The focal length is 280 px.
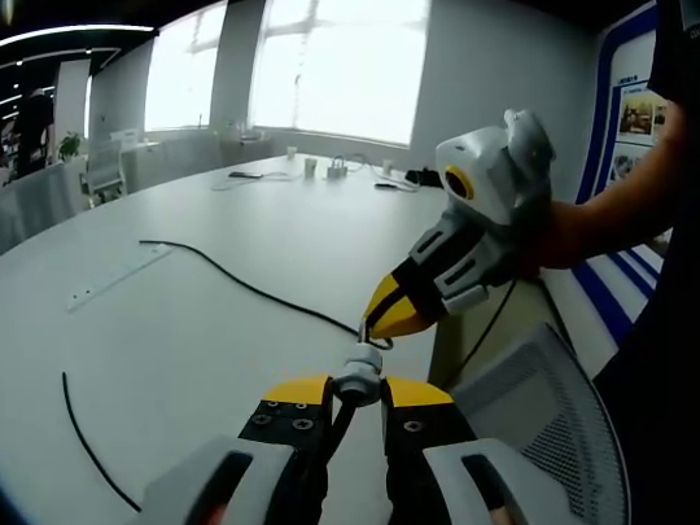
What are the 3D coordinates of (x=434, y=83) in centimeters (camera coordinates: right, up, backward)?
(71.9, 152.3, -190.2)

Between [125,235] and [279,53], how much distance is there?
278.7cm

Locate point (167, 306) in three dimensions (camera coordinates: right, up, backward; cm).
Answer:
(-30.7, -7.6, -38.6)

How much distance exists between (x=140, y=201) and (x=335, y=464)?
3.462 feet

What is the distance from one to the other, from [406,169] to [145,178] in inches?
124.24

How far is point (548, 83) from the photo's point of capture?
1475 millimetres

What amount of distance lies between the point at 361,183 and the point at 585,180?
1682mm

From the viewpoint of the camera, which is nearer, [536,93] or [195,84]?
[536,93]

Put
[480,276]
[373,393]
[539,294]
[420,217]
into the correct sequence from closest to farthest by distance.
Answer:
[373,393], [480,276], [420,217], [539,294]

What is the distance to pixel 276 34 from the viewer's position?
2185mm

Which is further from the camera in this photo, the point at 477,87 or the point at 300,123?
the point at 300,123

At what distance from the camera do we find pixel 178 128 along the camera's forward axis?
3055 millimetres

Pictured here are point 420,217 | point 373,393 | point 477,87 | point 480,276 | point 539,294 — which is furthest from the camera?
point 539,294

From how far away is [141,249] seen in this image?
1.712 ft

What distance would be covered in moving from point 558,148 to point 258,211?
236.6 cm

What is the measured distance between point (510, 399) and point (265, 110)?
321.7 cm

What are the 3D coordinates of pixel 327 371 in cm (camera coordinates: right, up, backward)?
(-3.0, -14.3, -33.9)

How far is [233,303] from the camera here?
16.79 inches

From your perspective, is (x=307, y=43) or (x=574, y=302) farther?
(x=307, y=43)

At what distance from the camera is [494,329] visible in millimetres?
1674

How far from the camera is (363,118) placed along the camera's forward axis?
2327 millimetres

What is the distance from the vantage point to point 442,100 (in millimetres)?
1943

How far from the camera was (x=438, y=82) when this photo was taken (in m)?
1.884
